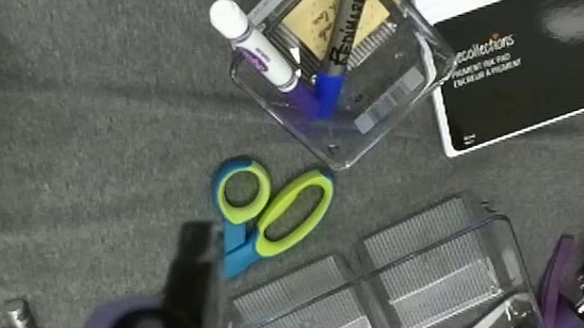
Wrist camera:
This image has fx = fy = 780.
depth of the gray marker near x=353, y=0
[millimetres] Format: JSON
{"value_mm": 482}

Estimate the true distance between the gray bench near x=70, y=103 and the gray marker near x=353, y=0. [millimetres] Format: JSON
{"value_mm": 194}

Of the purple-and-white marker near x=262, y=53 and point x=299, y=289, which has the smaller depth? Format: JSON
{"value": "purple-and-white marker near x=262, y=53"}

depth from camera for the gray bench near x=70, y=103
[millimetres] Format: JSON
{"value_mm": 511}

If I drew a straight line from the tan block near x=310, y=7 to point x=255, y=4, how long would it be (millimetres)? Format: JSON
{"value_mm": 36}

Estimate, in the real 3D scene, the distance from the purple-and-white marker near x=262, y=53 to point x=504, y=68. [millimetres] Format: JSON
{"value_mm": 177}

Could you estimate how far the tan block near x=310, y=7 is from the camera (millimetres)? Format: JSON
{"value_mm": 500}

does the camera sit more than 620 mm from point x=30, y=37
Format: JSON
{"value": false}

